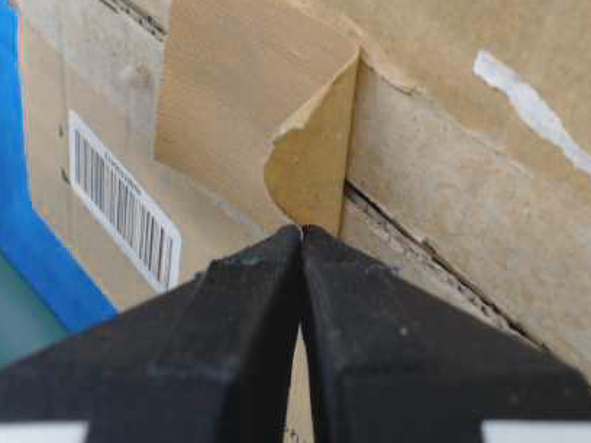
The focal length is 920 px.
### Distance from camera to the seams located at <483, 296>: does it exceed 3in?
Yes

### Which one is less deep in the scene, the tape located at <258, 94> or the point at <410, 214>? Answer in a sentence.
It looks like the point at <410, 214> is nearer.

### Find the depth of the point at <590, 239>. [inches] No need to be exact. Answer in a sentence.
It's about 4in away.

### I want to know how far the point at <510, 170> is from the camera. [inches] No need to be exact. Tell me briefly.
About 4in from the camera.

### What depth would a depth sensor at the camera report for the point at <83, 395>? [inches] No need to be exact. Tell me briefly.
Somewhere near 3in.

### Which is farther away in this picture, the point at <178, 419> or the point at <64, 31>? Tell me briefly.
The point at <64, 31>.

